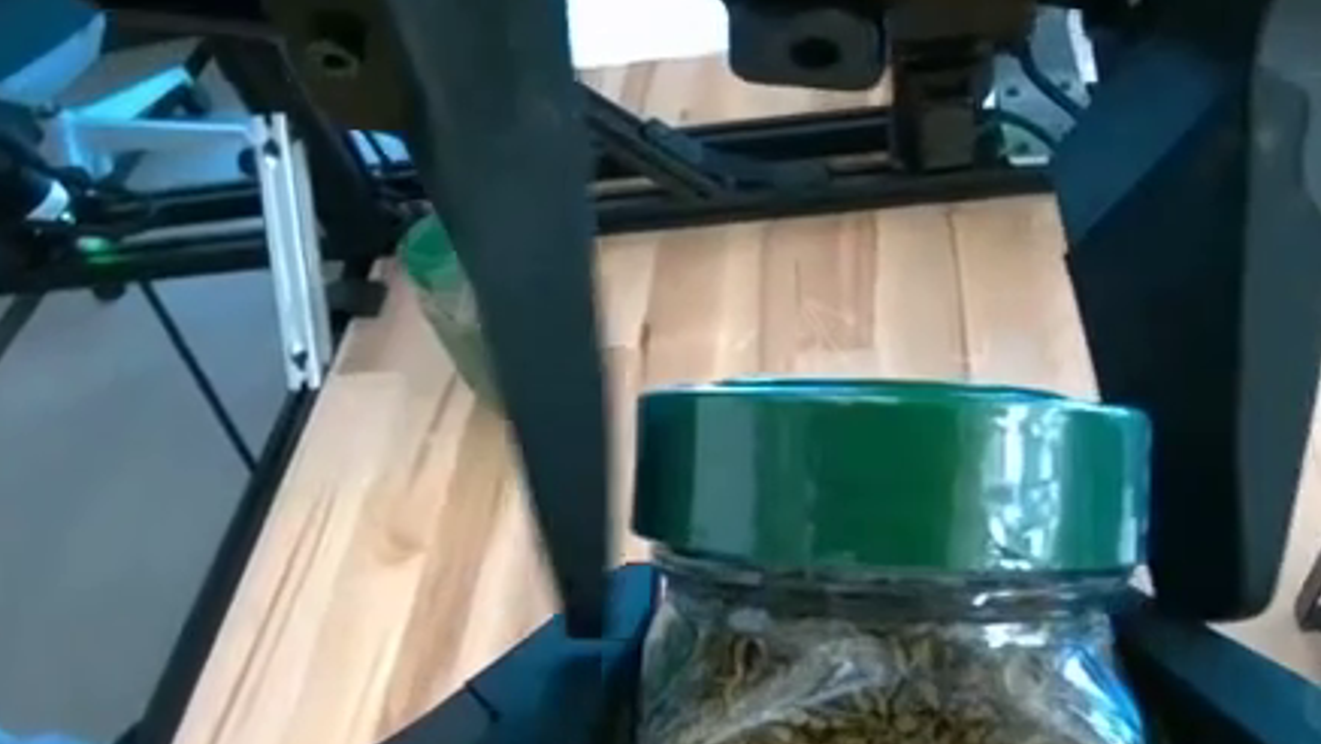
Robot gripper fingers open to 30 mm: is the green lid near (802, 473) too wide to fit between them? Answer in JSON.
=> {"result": false}
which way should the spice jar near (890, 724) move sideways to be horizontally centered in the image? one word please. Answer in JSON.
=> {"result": "left"}
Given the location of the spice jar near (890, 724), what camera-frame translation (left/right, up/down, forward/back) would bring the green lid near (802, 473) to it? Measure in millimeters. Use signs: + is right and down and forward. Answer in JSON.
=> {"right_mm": 6, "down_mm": 18, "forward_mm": -2}
